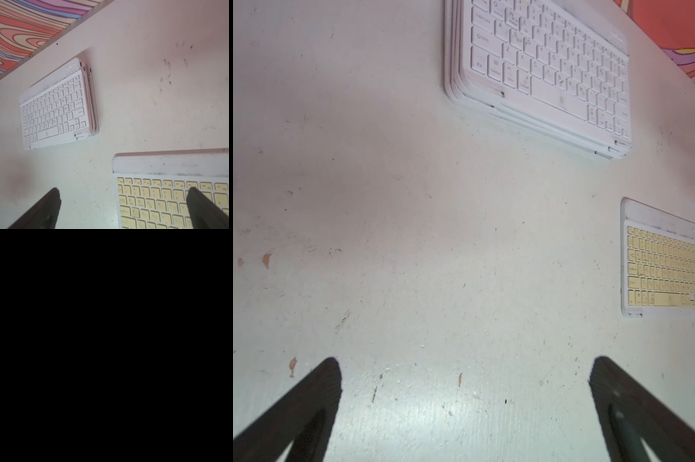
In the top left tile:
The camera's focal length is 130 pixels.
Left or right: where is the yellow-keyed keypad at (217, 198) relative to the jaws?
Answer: right
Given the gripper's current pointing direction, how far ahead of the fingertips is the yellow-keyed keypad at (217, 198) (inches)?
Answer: 2.0 in
